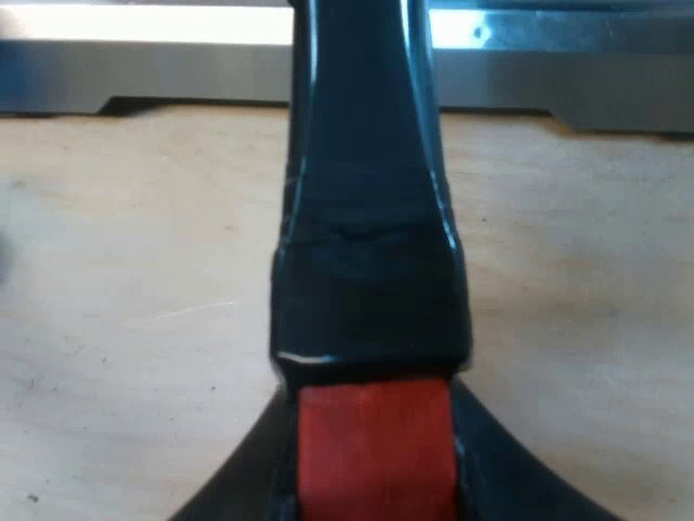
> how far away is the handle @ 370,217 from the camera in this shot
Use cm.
roughly 9.0 centimeters
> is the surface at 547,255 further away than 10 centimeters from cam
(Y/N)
Y
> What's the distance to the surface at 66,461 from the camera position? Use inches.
roughly 9.4 inches
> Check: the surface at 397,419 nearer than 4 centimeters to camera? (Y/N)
N
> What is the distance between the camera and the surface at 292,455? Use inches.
roughly 3.4 inches
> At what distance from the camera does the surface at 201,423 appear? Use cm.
roughly 23.8 centimeters
